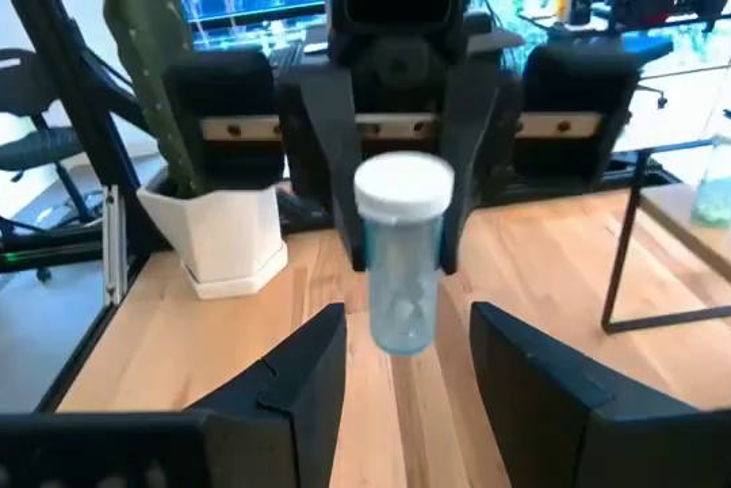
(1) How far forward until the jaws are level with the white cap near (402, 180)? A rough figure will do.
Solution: Approx. 0.02m
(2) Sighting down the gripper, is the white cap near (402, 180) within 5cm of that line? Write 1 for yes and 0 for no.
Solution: 1
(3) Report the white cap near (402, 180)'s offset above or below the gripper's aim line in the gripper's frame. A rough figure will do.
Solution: 0.03m up
